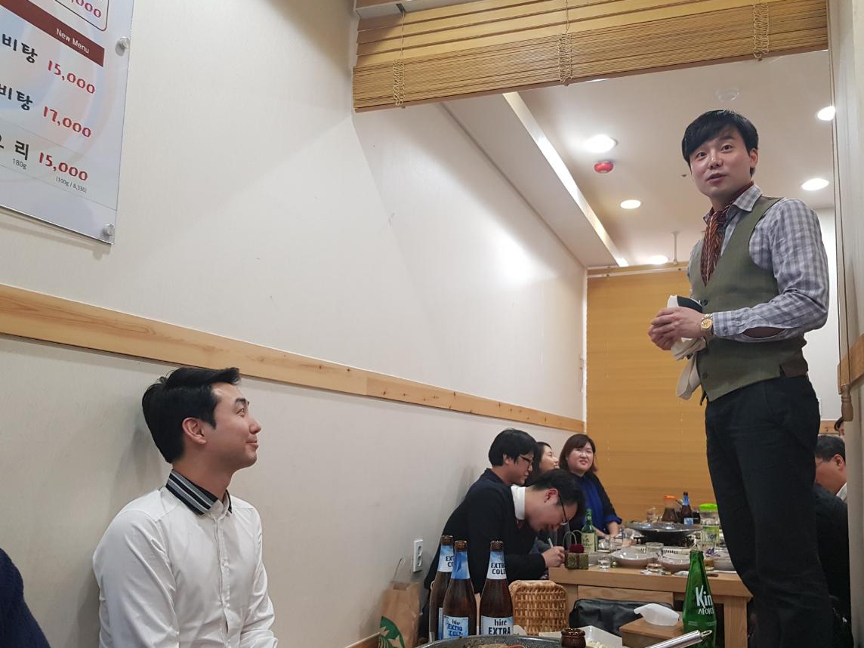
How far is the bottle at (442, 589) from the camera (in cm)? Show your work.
Edge pixels: (448, 536), (430, 642)
Real span ≈ 23.1 cm
Span in pixels = sqrt((448 - 430)^2 + (642 - 536)^2) = 108 px
Focal length ≈ 730 px
Distance from the camera = focal length * real span / span in pixels = 730 * 23.1 / 108 = 156.1 cm
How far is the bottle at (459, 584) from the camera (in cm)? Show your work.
Edge pixels: (459, 541), (459, 637)
Real span ≈ 19.7 cm
Span in pixels = 637 - 541 = 96 px
Distance from the camera = focal length * real span / span in pixels = 730 * 19.7 / 96 = 149.8 cm
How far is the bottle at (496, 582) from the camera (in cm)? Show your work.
Edge pixels: (496, 541), (496, 635)
Real span ≈ 19.4 cm
Span in pixels = 635 - 541 = 94 px
Distance from the camera = focal length * real span / span in pixels = 730 * 19.4 / 94 = 150.7 cm
